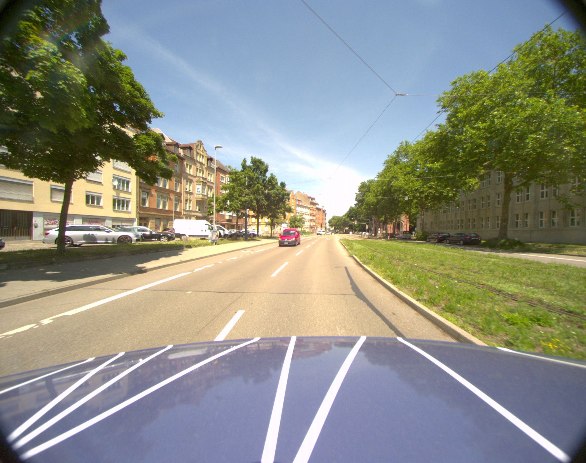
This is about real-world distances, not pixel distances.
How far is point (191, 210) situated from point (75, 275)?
37.2 m

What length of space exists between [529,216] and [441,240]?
35.5ft

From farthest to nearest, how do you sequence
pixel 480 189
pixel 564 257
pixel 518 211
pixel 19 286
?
pixel 480 189, pixel 518 211, pixel 564 257, pixel 19 286

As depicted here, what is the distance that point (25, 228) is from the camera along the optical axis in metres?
18.8

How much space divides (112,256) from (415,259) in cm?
1451

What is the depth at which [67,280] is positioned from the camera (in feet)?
21.0

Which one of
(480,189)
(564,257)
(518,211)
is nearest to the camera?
(564,257)

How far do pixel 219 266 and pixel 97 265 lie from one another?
4.66 meters

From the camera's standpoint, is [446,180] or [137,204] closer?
[446,180]

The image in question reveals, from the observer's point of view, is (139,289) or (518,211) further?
(518,211)

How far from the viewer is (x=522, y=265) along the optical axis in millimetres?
8810

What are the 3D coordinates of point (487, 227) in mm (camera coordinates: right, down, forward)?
(31867, -966, 33987)

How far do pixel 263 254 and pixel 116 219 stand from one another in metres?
24.5

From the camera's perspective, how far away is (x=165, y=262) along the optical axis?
10.0 m

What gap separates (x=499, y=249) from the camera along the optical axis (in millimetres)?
17925

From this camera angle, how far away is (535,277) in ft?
20.8

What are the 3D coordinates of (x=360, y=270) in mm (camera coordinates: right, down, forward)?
(2679, 1473, 8318)

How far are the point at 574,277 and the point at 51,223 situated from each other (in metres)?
35.7

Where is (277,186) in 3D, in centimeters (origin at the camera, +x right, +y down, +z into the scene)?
(-250, -710, 3112)

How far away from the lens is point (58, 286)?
230 inches

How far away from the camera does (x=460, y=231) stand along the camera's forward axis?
4030 cm

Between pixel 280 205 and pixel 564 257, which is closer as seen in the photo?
pixel 564 257

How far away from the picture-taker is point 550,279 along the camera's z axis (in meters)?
6.02
